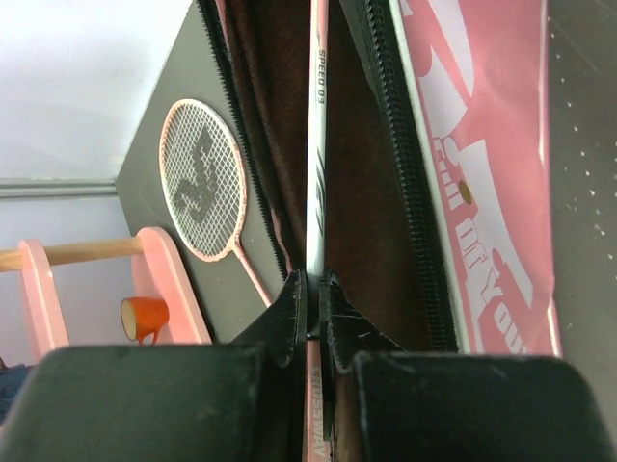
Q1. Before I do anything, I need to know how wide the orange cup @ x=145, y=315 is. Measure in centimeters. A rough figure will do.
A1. Best guess: 7cm.

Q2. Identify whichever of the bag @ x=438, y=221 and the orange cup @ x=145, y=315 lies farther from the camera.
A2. I'd go with the orange cup.

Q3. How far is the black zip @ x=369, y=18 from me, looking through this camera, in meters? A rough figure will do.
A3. Approximately 0.13m.

